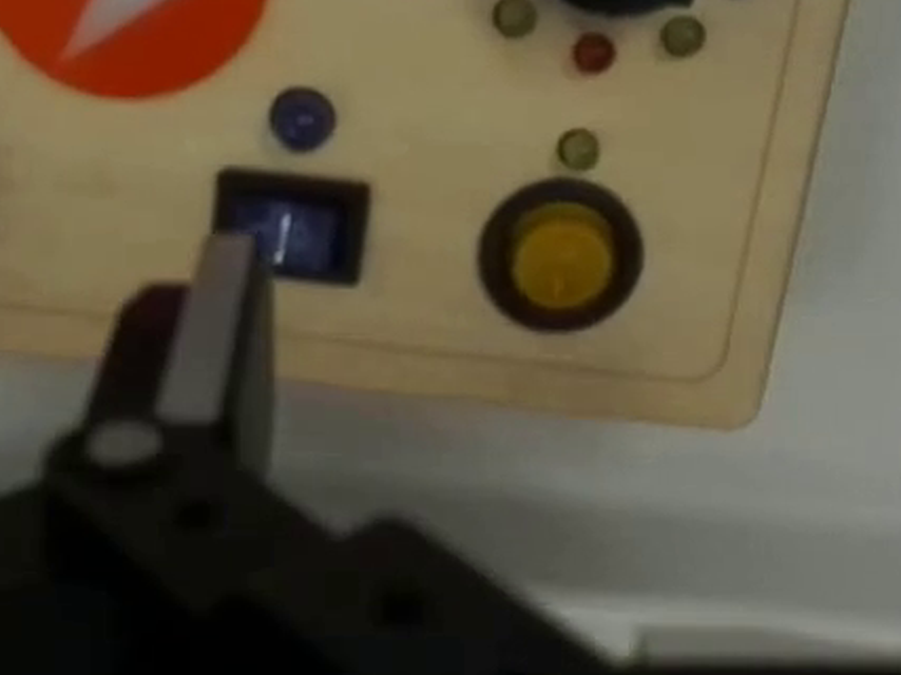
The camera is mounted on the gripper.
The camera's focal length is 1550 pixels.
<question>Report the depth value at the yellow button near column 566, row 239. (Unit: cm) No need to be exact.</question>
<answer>21 centimetres.</answer>
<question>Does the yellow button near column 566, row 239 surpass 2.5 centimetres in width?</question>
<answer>no</answer>
